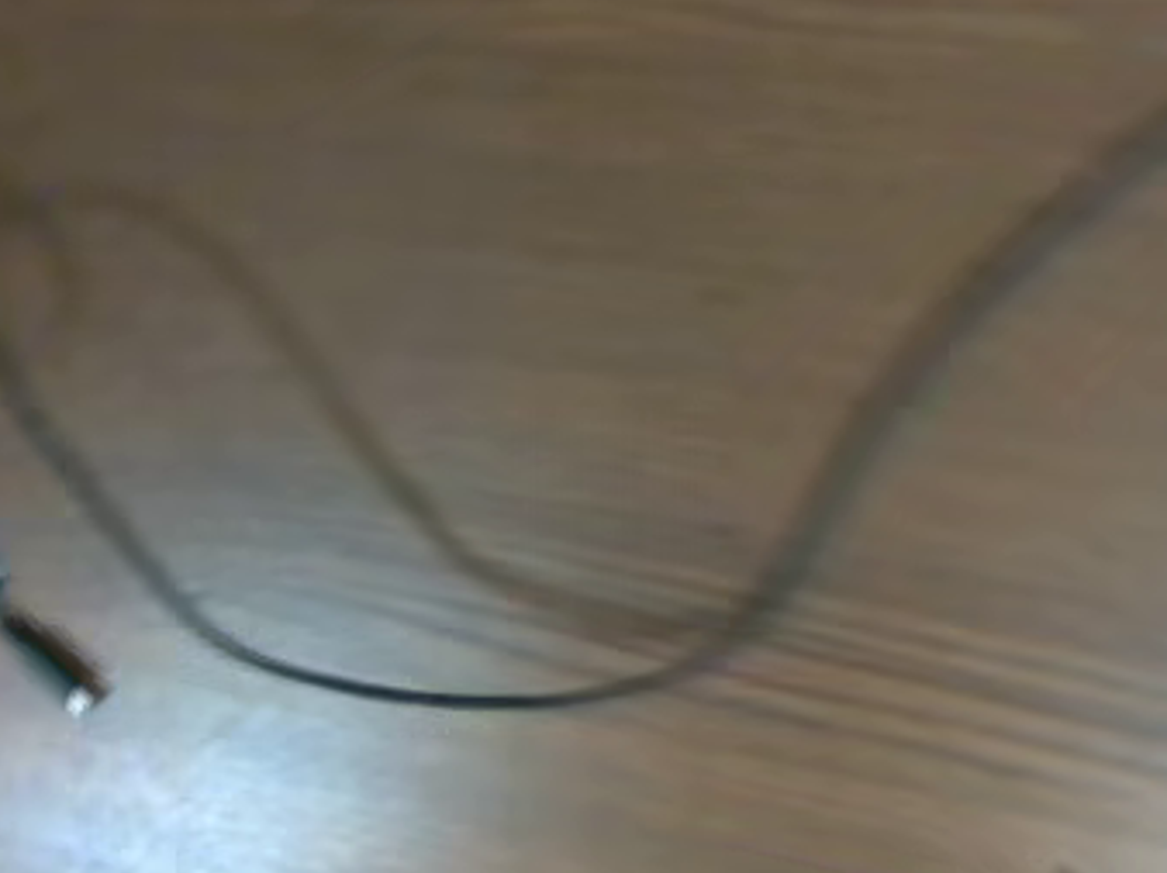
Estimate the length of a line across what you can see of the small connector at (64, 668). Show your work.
True size ≈ 4.0 cm
Edges: (17, 612), (95, 704)
Size in the image = √((95 - 17)² + (704 - 612)²) = 121 px
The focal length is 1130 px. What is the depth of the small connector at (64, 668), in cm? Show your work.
Depth = focal length × true size / size in the image = 1130 × 4.0 / 121 = 37.4 cm
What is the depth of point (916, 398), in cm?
26.7
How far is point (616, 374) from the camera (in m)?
0.288
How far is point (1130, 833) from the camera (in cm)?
28.0
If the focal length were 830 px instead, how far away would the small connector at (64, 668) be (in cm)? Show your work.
Depth = focal length × true size / size in the image = 830 × 4.0 / 121 = 27.4 cm
